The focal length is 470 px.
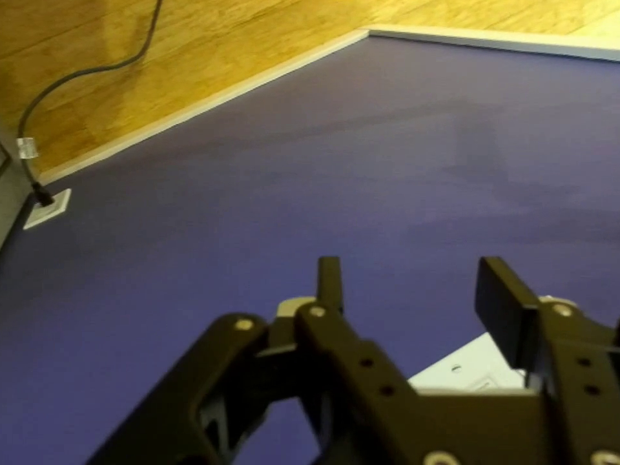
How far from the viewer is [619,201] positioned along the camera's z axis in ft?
1.277

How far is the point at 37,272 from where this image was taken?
2.320 feet

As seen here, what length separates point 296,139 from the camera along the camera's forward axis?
781 millimetres

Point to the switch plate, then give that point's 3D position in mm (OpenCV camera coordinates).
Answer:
(457,367), at (98, 90, 310)

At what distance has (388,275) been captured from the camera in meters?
0.414

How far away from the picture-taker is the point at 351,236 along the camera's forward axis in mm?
484

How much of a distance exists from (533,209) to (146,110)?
102.1 centimetres

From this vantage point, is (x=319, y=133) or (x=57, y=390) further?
(x=319, y=133)

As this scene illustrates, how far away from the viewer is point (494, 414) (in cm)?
8.9

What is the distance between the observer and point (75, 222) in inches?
32.77

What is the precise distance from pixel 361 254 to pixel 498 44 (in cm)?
54.7

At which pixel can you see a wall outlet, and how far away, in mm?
[47, 210], 955 mm

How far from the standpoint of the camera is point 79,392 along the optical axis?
1.445ft

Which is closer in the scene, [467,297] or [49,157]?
[467,297]

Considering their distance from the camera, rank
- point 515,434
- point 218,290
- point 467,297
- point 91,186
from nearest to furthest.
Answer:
point 515,434
point 467,297
point 218,290
point 91,186

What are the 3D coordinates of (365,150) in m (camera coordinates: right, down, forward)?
(0.076, -0.112, 0.644)

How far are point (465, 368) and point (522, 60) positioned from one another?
601 mm

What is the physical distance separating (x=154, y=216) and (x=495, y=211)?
0.501 m

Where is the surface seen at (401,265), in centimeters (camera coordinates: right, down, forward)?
(8.1, 2.9, 41.9)
